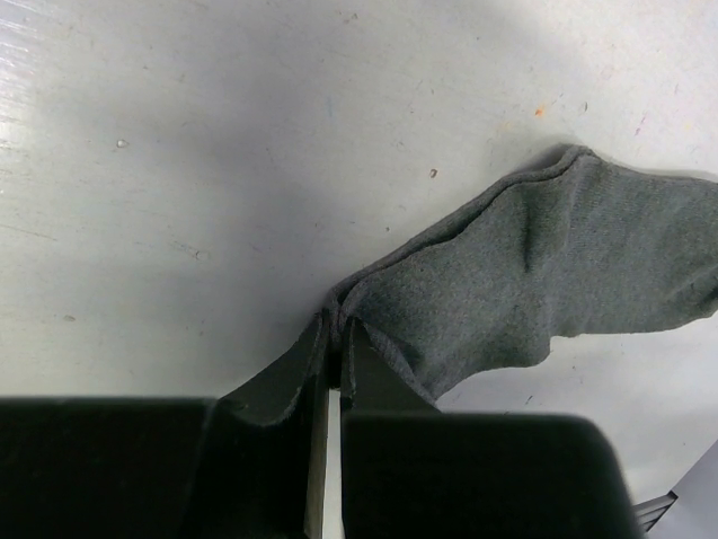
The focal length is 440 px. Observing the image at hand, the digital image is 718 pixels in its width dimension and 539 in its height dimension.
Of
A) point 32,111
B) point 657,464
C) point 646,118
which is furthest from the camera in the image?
point 657,464

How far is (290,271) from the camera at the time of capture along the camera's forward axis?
137 mm

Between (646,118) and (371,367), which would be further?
(646,118)

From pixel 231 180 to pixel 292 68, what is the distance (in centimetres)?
3.2

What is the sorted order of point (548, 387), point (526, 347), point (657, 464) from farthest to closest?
point (657, 464)
point (548, 387)
point (526, 347)

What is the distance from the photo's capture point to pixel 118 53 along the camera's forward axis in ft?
0.299

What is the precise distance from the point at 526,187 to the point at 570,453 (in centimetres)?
14.0

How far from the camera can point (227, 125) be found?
0.107 meters

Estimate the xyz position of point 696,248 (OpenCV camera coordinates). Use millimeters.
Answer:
(174, -11, 226)

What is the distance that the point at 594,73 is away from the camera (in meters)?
0.150

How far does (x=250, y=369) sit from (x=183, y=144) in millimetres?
78

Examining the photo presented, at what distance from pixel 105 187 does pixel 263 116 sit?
0.041m

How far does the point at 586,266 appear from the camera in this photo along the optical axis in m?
0.202

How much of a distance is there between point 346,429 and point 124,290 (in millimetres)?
103

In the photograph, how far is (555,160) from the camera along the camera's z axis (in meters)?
0.163

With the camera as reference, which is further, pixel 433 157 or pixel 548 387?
pixel 548 387

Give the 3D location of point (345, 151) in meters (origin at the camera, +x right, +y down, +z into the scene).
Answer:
(-0.004, -0.033, 0.125)

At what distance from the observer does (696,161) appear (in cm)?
20.5

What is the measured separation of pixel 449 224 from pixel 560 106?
5.6 cm

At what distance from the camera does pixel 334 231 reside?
0.137 metres

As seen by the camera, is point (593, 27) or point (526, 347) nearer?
point (593, 27)

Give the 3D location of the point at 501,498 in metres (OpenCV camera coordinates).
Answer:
(0.010, 0.016, 0.031)

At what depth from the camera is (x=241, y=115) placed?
0.353 ft
